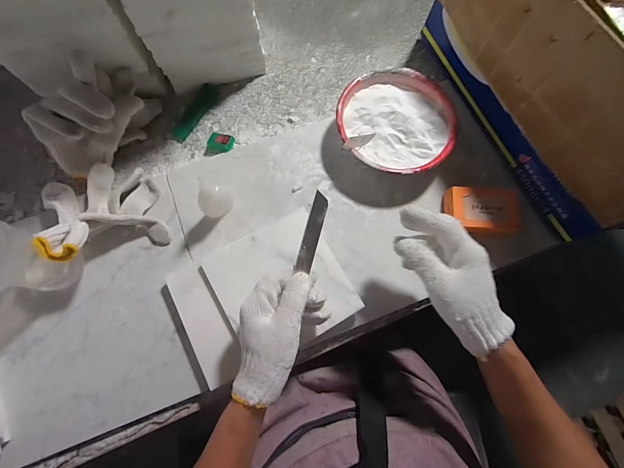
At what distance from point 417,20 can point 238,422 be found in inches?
26.46

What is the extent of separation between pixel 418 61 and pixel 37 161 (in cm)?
62.8

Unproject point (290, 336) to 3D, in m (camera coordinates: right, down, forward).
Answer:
(-0.021, 0.099, 0.296)

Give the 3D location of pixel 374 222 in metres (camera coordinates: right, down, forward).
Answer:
(0.090, -0.017, 0.443)

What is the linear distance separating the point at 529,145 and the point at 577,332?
107.1cm

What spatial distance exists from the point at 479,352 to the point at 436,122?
1.025 feet

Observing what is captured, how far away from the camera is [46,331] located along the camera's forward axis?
0.40m

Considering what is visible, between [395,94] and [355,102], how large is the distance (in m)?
0.06

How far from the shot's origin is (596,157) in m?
0.34

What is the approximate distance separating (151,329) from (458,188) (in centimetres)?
45.1

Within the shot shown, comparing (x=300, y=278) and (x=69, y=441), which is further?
(x=69, y=441)

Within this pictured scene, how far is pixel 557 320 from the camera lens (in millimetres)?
1159

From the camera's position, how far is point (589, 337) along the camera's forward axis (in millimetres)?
1096

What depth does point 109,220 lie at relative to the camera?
39.0cm

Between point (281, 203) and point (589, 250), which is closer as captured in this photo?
point (281, 203)

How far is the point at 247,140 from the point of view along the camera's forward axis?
48.2cm

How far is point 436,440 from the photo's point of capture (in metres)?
0.35

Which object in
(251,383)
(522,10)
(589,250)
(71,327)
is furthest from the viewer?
(589,250)

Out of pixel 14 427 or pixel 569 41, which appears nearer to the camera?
pixel 569 41

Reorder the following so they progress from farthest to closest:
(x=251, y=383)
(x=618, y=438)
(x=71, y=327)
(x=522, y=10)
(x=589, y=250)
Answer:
1. (x=589, y=250)
2. (x=618, y=438)
3. (x=71, y=327)
4. (x=522, y=10)
5. (x=251, y=383)

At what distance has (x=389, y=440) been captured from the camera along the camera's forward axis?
13.12 inches

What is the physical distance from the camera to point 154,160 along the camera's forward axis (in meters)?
0.47

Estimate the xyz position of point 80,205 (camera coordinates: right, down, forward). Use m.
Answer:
(-0.320, -0.039, 0.427)
